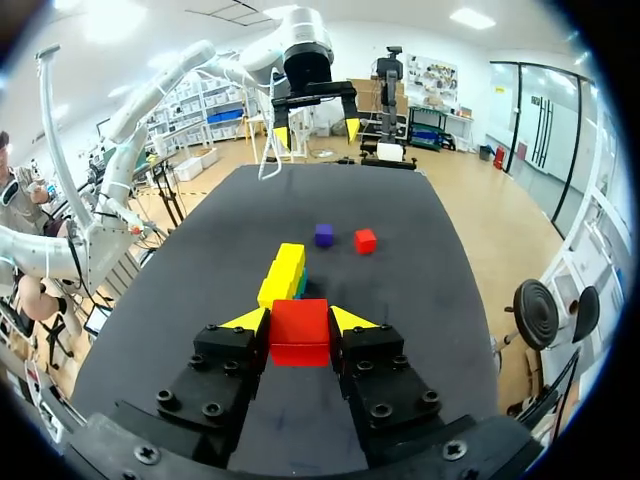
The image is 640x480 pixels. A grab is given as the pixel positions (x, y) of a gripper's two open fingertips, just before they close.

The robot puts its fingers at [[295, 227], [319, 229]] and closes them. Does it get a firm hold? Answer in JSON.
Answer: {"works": false, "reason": "slips"}

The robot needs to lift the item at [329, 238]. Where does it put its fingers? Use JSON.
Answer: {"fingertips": [[311, 237], [337, 238]]}

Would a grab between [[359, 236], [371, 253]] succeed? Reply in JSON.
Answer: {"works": true}

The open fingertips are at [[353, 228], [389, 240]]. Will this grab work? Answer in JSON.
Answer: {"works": false, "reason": "misses"}

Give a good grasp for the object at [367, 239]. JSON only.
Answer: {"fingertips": [[351, 247], [376, 242]]}

